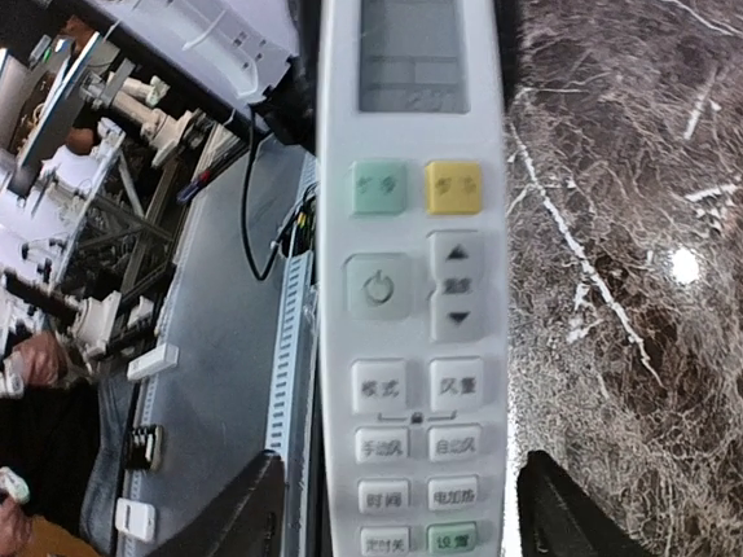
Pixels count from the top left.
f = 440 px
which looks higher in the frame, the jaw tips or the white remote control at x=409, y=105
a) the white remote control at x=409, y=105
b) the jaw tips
a
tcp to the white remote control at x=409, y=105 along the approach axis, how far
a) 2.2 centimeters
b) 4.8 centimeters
a
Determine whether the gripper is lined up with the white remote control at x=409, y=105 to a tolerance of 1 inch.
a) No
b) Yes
a
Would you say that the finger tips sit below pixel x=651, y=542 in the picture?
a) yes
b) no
b
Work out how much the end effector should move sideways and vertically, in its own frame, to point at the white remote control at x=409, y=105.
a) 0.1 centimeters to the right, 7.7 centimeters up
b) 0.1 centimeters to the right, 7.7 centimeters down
a
